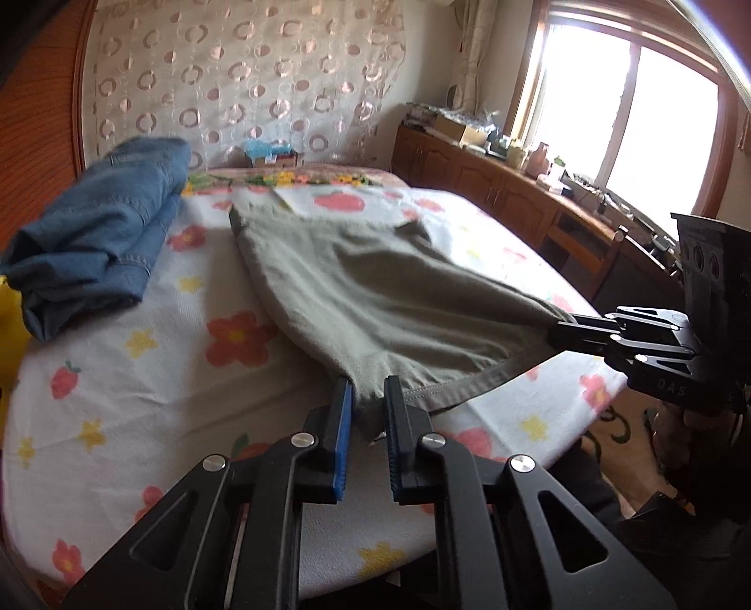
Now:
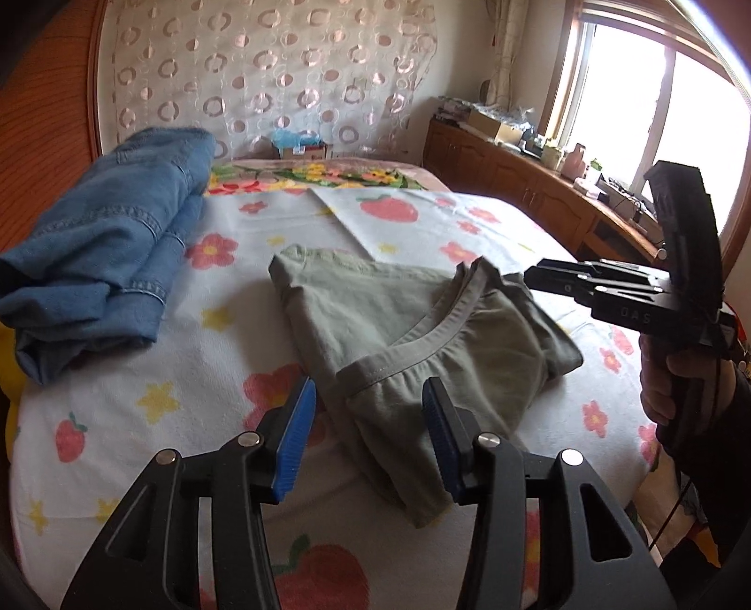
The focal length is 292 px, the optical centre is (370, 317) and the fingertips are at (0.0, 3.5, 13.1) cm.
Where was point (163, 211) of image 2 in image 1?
[150, 203]
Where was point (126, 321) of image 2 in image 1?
[120, 283]
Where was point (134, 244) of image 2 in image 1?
[129, 226]
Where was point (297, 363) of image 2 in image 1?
[250, 311]
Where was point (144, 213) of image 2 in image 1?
[136, 202]
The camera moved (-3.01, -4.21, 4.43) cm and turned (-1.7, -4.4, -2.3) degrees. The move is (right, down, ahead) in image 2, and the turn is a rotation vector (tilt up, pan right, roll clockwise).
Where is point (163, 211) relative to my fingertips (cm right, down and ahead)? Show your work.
Same point in image 1: (150, 203)
Lens distortion: too large to triangulate
Depth ≈ 17.0 cm
Right of the camera ≈ -15.7 cm
Down from the camera ≈ -8.0 cm
Offset = (right, down, depth) - fingertips = (-15.7, -8.0, 17.0) - (0.0, 3.5, 13.1) = (-15.7, -11.5, 3.9) cm
Between the fingers? no
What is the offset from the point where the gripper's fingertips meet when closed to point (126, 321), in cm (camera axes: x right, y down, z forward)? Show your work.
Same point in image 1: (120, 283)
Lens distortion: too large to triangulate
Depth ≈ 13.4 cm
Right of the camera ≈ -15.1 cm
Down from the camera ≈ 0.2 cm
Offset = (right, down, depth) - fingertips = (-15.1, 0.2, 13.4) - (0.0, 3.5, 13.1) = (-15.1, -3.3, 0.3) cm
Between the fingers? no
